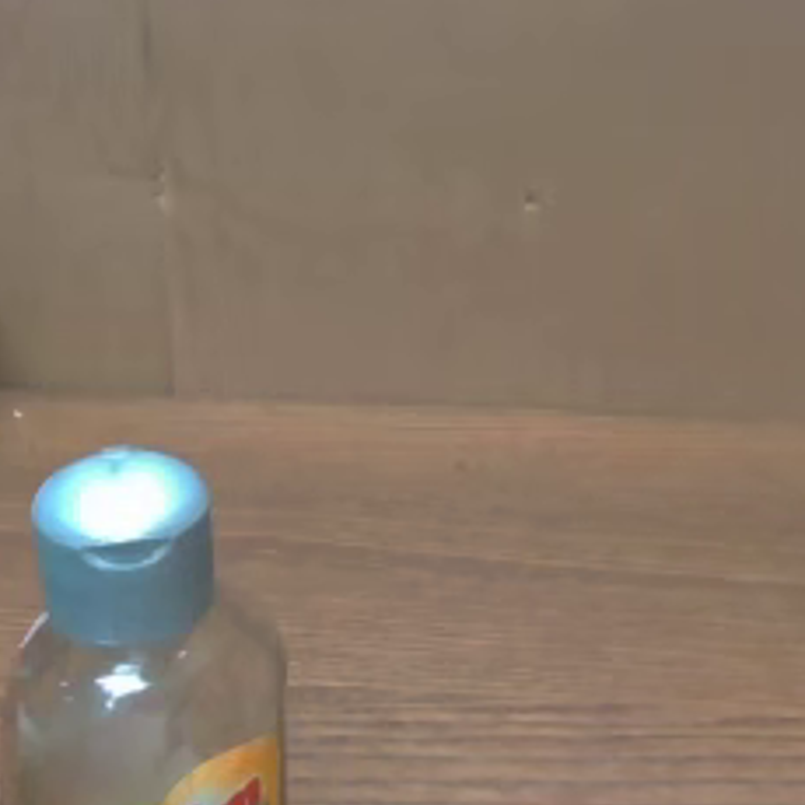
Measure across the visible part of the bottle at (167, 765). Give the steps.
True size: about 5.3 cm
Edge pixels: (2, 774), (282, 760)
Size in pixels = sqrt((282 - 2)^2 + (774 - 760)^2) = 280 px
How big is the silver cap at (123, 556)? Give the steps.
True size: about 3.4 cm
Edge pixels: (115, 449), (131, 640)
Size in pixels = sqrt((131 - 115)^2 + (640 - 449)^2) = 192 px
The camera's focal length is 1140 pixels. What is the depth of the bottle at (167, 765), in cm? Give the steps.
Distance = focal length * true size / size in pixels = 1140 * 5.3 / 280 = 21.6 cm
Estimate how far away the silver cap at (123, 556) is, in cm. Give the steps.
Distance = focal length * true size / size in pixels = 1140 * 3.4 / 192 = 20.2 cm
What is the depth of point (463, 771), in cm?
36.9
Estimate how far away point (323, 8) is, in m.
0.552
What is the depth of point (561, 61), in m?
0.551
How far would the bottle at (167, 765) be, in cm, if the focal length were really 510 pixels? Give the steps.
Distance = focal length * true size / size in pixels = 510 * 5.3 / 280 = 9.7 cm
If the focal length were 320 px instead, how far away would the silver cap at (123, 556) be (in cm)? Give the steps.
Distance = focal length * true size / size in pixels = 320 * 3.4 / 192 = 5.7 cm
